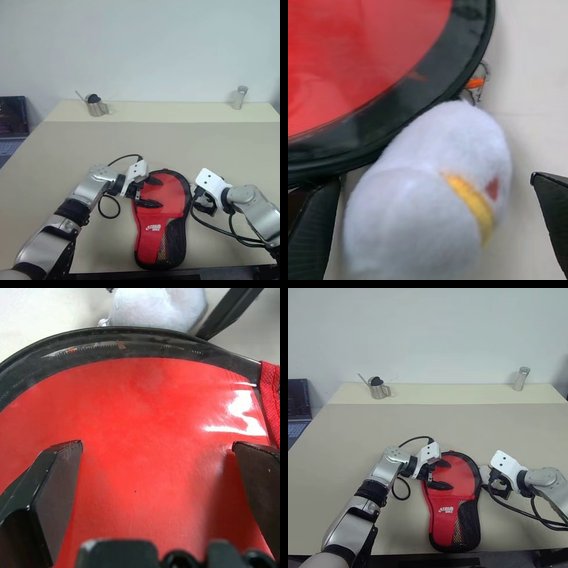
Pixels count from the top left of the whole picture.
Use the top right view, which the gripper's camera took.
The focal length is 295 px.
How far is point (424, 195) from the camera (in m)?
0.075
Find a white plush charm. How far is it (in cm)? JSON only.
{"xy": [424, 211], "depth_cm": 7.4}
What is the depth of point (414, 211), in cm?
7.4
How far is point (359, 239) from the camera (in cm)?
7.6
